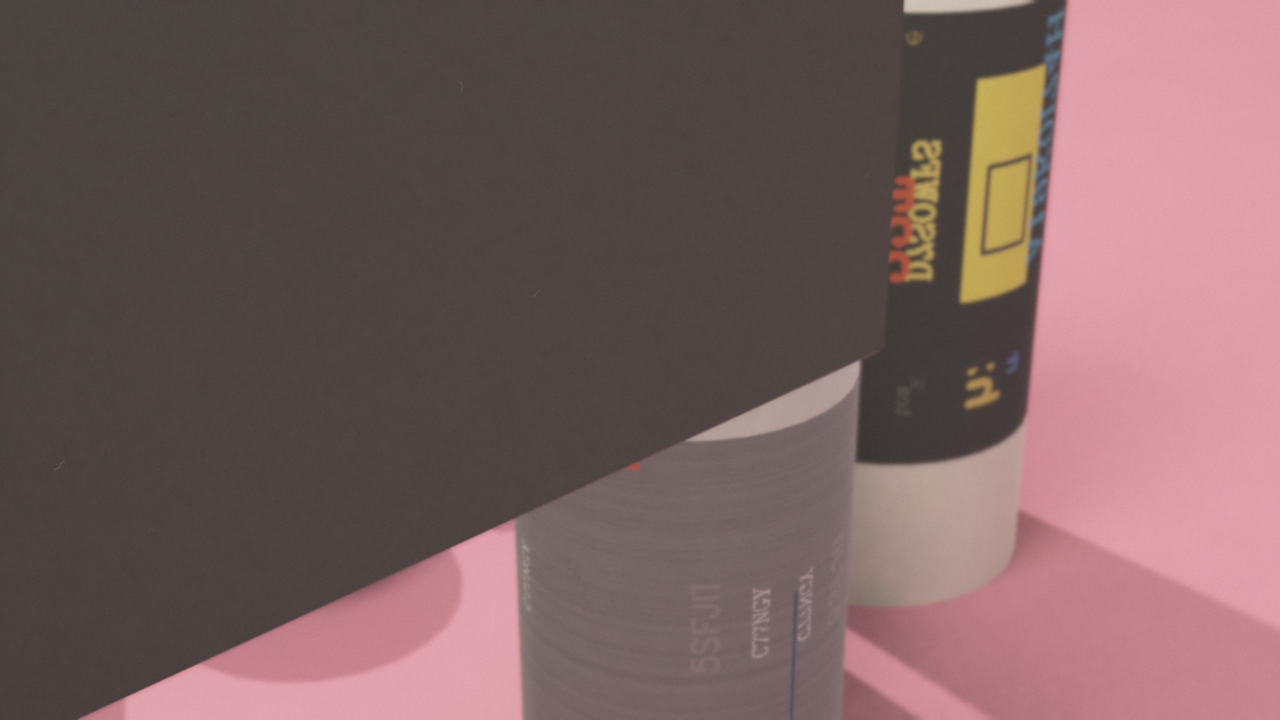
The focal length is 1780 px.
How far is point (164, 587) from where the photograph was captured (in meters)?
0.176

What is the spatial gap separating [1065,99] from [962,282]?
0.454 m

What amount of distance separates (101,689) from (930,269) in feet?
0.869

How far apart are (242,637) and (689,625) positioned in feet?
0.390

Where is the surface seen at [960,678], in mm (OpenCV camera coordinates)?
(75, 74, 416)

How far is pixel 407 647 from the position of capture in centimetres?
42.9

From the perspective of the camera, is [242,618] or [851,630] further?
[851,630]

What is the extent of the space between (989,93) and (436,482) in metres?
0.229

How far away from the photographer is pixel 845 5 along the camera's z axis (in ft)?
0.728

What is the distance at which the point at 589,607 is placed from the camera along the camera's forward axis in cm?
29.6

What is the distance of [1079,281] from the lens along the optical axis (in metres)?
0.633

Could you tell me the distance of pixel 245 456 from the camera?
0.585 feet

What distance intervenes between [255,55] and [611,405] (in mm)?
68

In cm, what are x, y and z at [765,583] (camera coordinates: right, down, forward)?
(2.1, 3.7, 29.2)

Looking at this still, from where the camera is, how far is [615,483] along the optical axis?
28.3 centimetres

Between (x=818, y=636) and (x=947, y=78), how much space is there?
14.0cm

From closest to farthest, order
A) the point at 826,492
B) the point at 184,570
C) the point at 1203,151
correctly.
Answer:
1. the point at 184,570
2. the point at 826,492
3. the point at 1203,151

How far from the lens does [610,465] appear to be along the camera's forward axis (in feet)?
0.714

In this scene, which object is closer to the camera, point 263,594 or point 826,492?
point 263,594

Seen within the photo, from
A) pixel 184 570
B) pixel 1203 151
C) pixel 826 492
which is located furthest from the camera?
pixel 1203 151

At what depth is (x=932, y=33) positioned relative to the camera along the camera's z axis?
1.253ft

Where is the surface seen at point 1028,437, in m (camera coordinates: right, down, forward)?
(0.115, 0.023, 0.525)

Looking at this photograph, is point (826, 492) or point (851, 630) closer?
point (826, 492)
